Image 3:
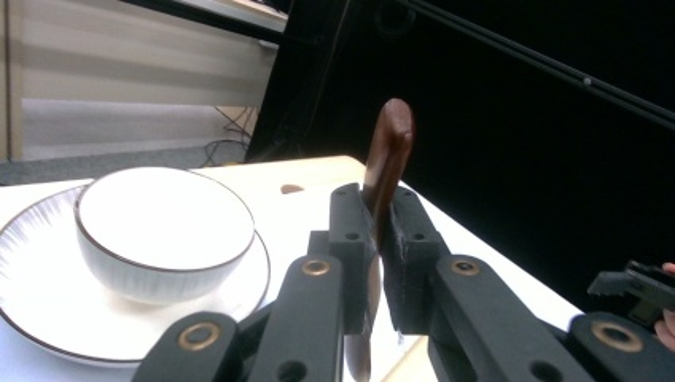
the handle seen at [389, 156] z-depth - 3.4 in
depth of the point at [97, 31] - 46.4 in
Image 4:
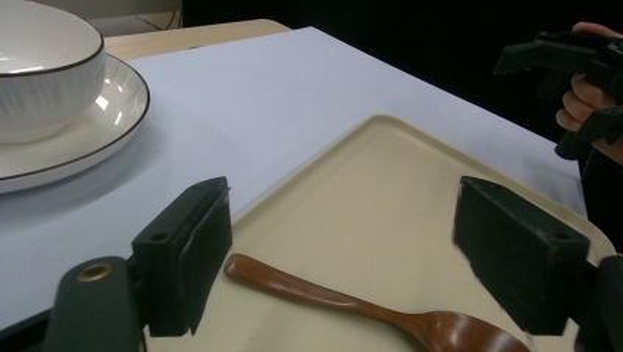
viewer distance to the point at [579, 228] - 12.5 in
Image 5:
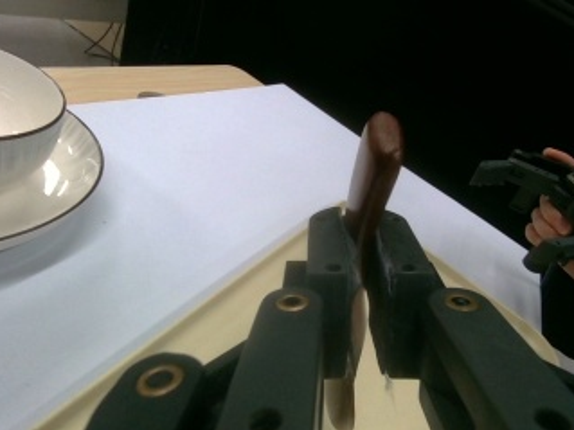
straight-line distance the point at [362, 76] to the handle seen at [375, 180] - 50.4 in
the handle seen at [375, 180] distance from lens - 3.3 in
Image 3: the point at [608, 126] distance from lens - 39.8 in
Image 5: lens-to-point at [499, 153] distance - 43.8 in
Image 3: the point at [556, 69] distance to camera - 42.5 in
